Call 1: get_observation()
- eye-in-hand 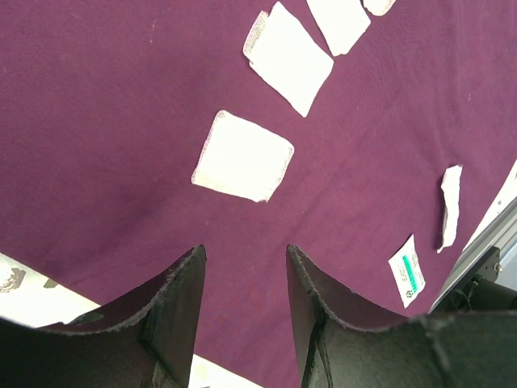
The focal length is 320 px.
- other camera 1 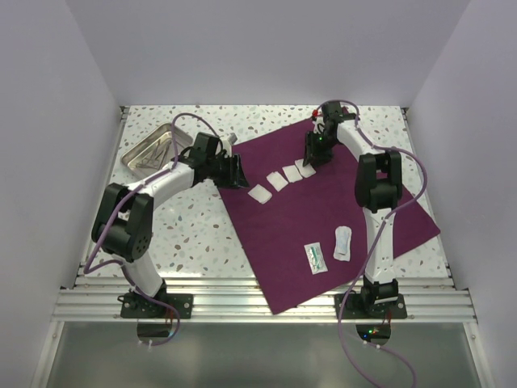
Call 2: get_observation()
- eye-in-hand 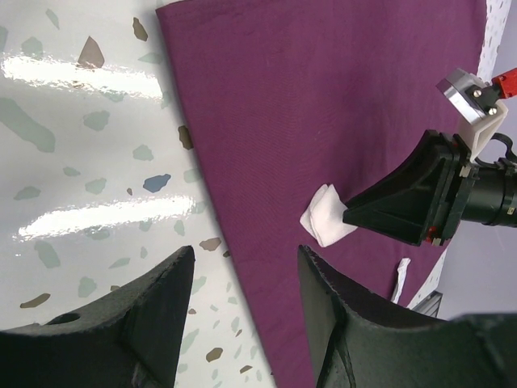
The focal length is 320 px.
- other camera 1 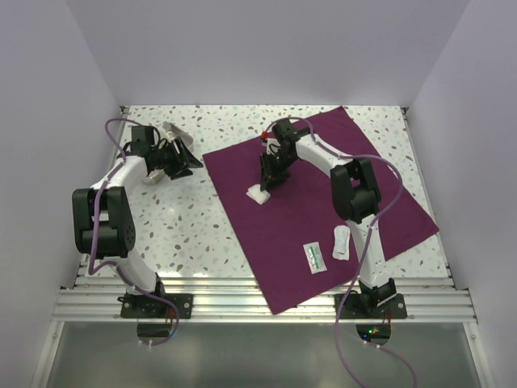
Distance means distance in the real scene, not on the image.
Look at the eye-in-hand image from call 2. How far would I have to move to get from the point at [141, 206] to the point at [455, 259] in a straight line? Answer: approximately 84.1 centimeters
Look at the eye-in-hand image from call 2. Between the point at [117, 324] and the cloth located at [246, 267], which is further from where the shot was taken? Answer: the cloth located at [246, 267]
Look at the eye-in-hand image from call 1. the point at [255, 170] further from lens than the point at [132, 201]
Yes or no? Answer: yes
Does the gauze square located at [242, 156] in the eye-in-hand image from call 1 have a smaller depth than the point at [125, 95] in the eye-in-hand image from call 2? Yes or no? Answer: no
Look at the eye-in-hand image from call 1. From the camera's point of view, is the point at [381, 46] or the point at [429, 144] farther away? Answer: the point at [429, 144]
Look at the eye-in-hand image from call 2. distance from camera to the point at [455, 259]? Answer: approximately 80.2 centimeters
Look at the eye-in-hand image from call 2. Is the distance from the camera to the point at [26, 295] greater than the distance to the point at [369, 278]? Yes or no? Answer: no
